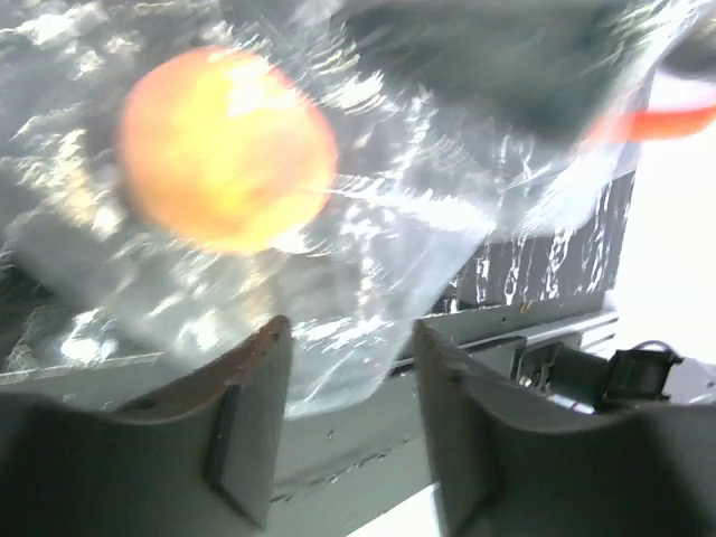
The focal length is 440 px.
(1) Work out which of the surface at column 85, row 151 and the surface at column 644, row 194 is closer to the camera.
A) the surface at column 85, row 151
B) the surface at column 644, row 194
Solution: A)
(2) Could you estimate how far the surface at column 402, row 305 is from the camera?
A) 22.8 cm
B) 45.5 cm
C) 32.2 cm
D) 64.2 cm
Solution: C)
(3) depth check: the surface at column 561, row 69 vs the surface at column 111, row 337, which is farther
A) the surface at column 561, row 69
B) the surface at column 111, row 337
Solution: B)
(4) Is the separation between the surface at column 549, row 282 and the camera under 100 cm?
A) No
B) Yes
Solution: B)
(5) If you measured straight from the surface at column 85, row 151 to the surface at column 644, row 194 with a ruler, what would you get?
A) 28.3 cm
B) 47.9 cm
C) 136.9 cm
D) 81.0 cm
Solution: D)
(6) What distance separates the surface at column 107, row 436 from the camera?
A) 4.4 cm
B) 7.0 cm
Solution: A)
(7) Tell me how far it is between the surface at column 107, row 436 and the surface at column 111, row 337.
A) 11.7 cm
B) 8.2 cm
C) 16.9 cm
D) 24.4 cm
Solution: C)
